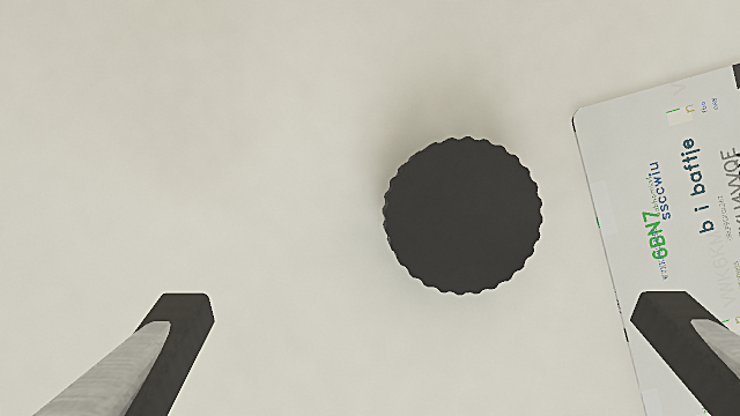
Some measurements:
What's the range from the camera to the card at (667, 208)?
I'd say 3.9 inches.

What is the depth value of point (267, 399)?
The depth is 3.9 inches.

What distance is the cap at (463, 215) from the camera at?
Estimated at 3.4 inches.

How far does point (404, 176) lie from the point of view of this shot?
The camera is 3.4 inches from point (404, 176).

